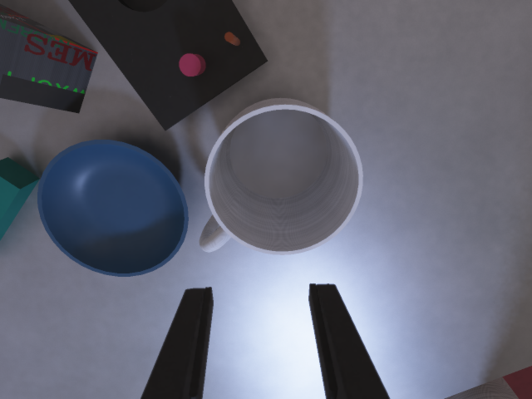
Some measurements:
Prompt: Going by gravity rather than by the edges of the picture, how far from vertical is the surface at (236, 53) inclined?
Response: about 90 degrees

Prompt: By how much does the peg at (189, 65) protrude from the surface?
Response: about 1.9 centimetres

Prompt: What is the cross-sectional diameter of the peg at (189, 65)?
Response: about 1.2 centimetres

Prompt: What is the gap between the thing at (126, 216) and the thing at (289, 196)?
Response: about 1.4 centimetres

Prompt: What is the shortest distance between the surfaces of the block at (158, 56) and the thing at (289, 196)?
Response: about 1.6 centimetres

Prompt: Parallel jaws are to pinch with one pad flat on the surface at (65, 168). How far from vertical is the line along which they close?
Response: about 54 degrees

